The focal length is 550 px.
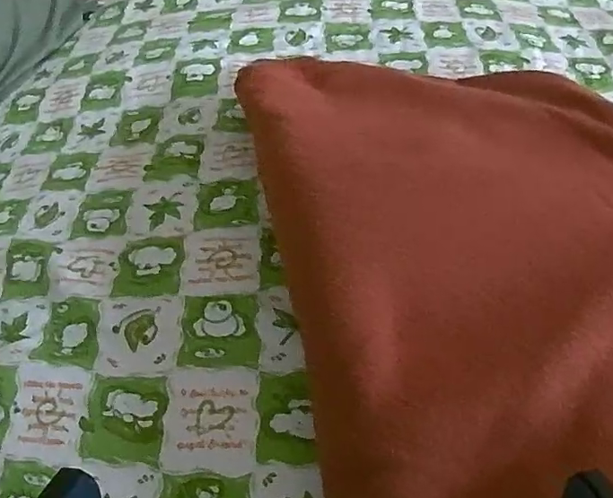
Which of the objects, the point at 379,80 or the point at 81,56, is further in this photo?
the point at 81,56

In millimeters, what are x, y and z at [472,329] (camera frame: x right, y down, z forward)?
(62, 30, 200)

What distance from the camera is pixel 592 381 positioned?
0.183 m

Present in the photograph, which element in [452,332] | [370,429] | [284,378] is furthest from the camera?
[284,378]

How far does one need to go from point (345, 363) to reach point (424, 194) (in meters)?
0.097

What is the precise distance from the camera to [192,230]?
12.26 inches

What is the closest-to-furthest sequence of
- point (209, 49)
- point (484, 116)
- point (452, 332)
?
point (452, 332), point (484, 116), point (209, 49)

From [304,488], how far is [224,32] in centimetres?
39.1

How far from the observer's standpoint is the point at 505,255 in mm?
225

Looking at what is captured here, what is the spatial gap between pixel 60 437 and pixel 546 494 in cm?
20.2

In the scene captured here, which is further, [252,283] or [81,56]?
[81,56]

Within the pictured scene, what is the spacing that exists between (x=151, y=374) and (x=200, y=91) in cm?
24.4

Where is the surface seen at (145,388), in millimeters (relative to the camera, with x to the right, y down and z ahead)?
(-73, 62, 238)

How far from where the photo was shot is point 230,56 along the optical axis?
43.2 centimetres

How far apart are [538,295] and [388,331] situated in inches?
2.57

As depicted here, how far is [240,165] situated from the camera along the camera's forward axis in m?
0.348

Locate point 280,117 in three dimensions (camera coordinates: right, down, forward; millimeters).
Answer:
(-14, -71, 296)

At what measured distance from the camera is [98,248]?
0.308m

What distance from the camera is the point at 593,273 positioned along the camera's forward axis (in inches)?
8.54

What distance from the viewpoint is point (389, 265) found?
0.723 feet

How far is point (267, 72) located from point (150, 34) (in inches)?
7.72

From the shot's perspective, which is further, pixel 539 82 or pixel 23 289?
pixel 539 82

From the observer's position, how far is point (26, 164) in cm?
38.3
